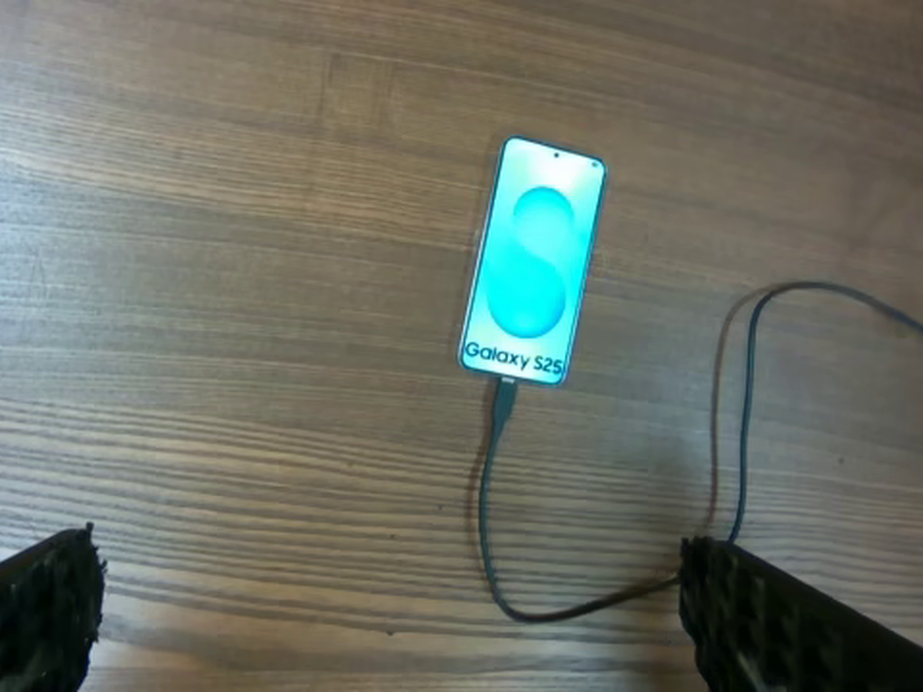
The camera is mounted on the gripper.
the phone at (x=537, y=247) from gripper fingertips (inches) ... 13
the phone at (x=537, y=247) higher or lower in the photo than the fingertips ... higher
